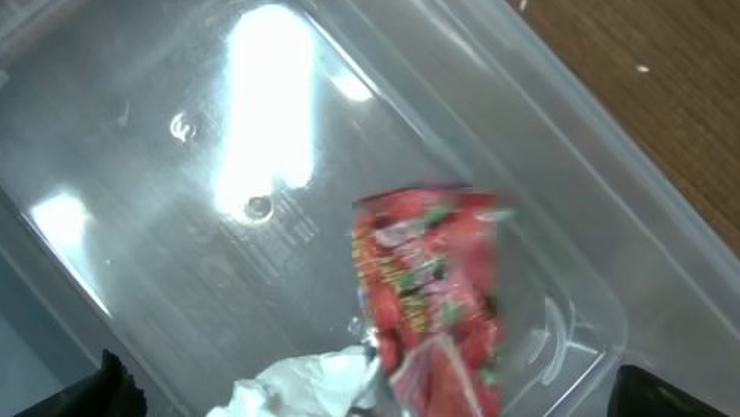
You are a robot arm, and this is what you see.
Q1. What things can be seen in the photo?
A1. Clear plastic tub, red wrapper, crumpled white item, brown wooden surface, black gripper tips

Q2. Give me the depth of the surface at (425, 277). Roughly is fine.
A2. around 18 centimeters

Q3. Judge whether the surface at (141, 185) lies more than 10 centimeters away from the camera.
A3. yes

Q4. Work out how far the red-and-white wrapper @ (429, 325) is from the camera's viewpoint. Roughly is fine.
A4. around 18 centimeters

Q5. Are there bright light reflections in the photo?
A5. Yes, there are bright reflections on the left side of the photo.

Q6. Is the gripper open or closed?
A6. The gripper is open, with its two tips wide apart.

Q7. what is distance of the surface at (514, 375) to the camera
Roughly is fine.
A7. around 22 centimeters

